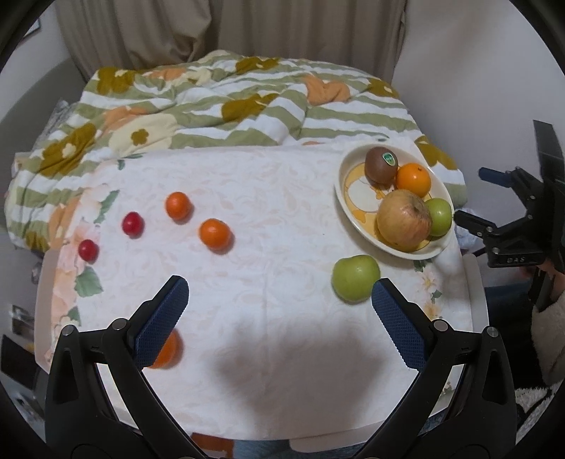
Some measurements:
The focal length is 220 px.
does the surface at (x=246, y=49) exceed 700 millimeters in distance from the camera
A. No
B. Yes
B
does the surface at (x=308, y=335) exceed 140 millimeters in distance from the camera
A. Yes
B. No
A
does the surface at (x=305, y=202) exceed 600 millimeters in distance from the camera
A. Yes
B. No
B
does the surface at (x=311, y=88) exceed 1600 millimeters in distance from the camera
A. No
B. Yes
A
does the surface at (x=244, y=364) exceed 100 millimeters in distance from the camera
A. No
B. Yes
B
